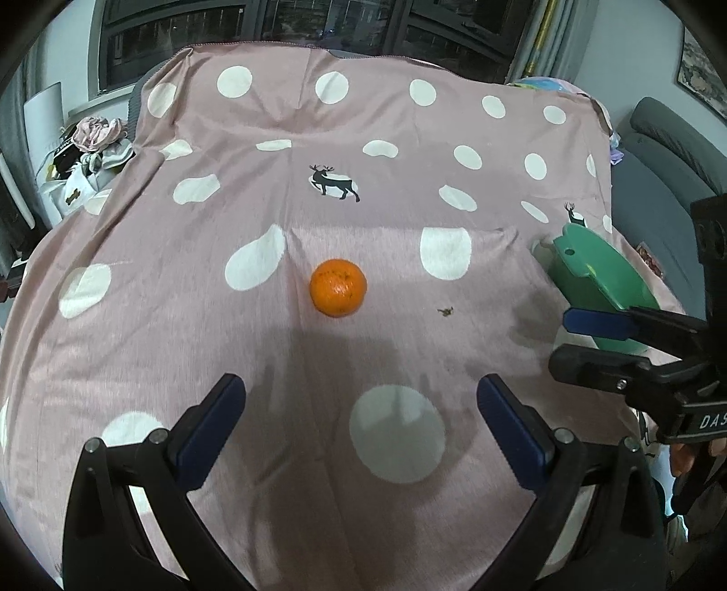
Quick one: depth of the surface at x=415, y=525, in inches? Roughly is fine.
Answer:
5
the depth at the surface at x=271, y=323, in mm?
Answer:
173
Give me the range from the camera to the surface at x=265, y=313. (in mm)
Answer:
181
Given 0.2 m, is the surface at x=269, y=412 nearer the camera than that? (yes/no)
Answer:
Yes
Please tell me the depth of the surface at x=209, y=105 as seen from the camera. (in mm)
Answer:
362
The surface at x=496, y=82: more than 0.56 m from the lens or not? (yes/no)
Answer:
Yes
